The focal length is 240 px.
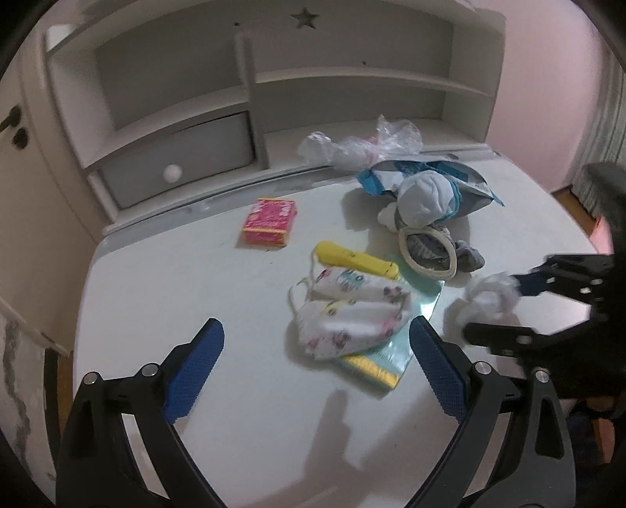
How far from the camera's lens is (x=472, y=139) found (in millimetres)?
424

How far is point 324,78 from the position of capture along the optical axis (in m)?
0.24

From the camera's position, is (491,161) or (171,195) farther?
(491,161)

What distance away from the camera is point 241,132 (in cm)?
27.9

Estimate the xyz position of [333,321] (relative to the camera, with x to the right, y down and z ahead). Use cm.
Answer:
(1.2, 4.3, 14.7)

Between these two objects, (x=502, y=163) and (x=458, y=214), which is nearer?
(x=458, y=214)

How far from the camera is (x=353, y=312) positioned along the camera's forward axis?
5.79 inches

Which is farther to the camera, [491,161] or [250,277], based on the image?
[491,161]

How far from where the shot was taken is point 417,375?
146mm

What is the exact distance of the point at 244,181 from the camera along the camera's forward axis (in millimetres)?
301

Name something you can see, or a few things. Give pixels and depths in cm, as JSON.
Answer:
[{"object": "patterned face mask", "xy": [348, 317], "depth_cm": 14.6}, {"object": "white desk", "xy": [164, 297], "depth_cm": 19.3}]

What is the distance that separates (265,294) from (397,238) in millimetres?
138

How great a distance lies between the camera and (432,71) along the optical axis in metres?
0.39

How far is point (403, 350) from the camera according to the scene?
0.15 meters

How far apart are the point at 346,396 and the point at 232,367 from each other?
83mm

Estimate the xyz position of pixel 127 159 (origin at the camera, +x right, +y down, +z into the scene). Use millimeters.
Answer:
(-252, -127, 232)

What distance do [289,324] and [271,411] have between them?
68mm
